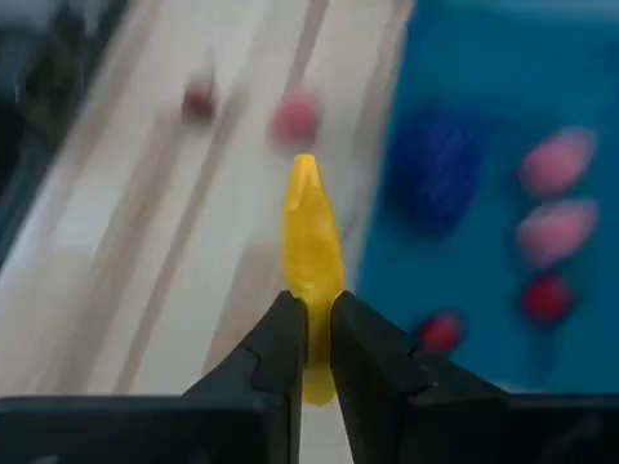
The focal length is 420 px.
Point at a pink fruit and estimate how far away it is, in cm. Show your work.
Position in the image: (555, 230)
Edges: (548, 205), (572, 253)
Size in the image = sqrt((572 - 548)**2 + (253 - 205)**2) = 54 px
Actual size ~ 2.8 cm
Depth = focal length * actual size / size in the image = 420 * 2.8 / 54 = 21.8 cm
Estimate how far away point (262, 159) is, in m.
0.26
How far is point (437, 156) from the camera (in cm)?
20.7
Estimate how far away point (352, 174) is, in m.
0.25
